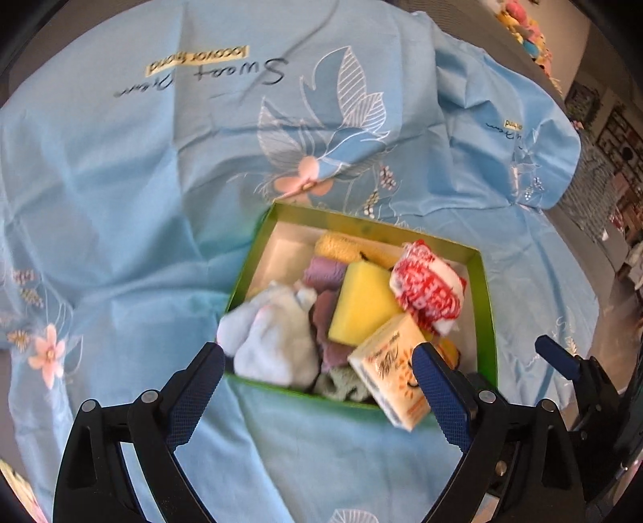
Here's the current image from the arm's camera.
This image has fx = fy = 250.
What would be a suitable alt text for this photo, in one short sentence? Black gripper jaws near a box of colourful small items on a flowered blue sheet.
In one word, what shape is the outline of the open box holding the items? Rectangular
How far is the green-rimmed box at (486, 305) located from the yellow sponge at (361, 297)? [inches] Close to 6.8 in.
What is the depth value of the spot at pixel (110, 273)? [inches] The camera is 9.4 in from the spot at pixel (110, 273).
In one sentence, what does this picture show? A robot gripper is positioned over an open box of assorted soft-looking items, including rolled cloths and a yellow block, resting on a blue floral cloth.
